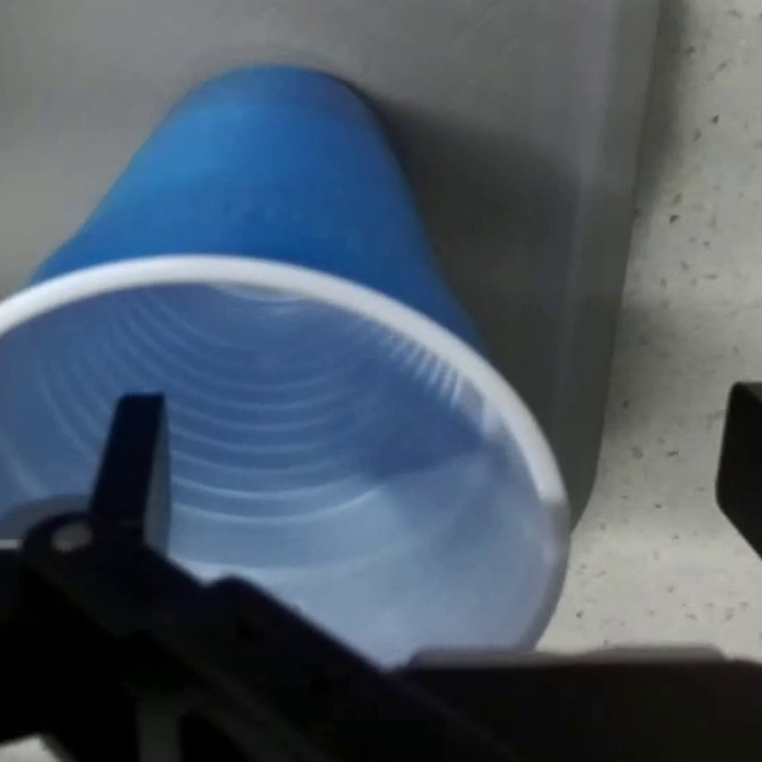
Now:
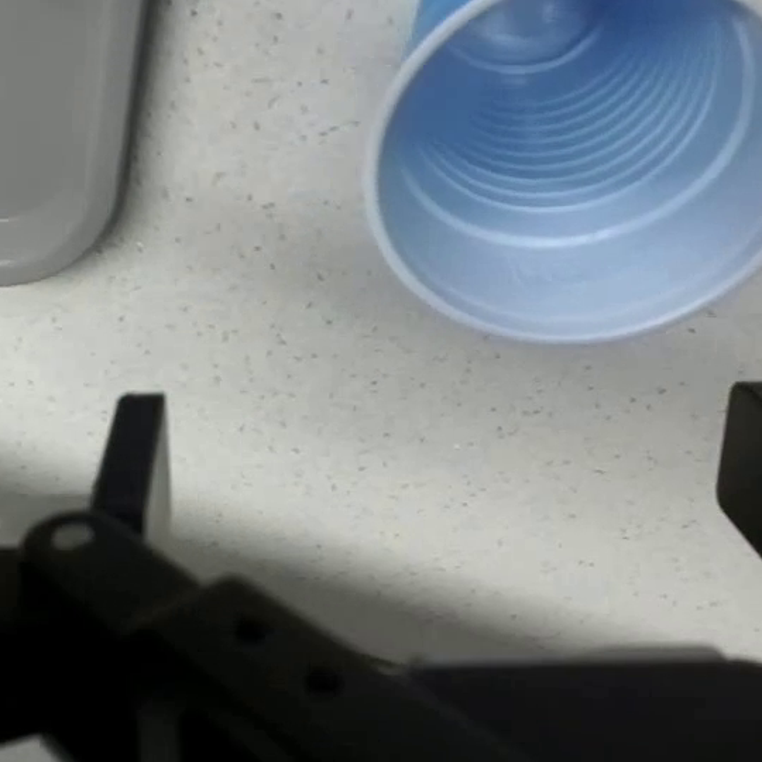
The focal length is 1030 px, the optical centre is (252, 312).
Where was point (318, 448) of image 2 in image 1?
out of view
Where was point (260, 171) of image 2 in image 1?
out of view
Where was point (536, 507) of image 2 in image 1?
out of view
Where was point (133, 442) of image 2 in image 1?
on the gripper
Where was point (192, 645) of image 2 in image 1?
on the gripper
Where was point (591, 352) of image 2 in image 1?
out of view
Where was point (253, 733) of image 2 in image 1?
on the gripper
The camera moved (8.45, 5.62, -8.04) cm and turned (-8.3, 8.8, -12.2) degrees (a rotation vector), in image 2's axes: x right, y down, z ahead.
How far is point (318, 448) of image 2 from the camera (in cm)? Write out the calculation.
Match in image 1: out of view, so can't triangulate
Depth ≈ 44.0 cm
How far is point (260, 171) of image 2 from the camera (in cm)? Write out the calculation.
Match in image 1: out of view, so can't triangulate
Depth ≈ 35.9 cm
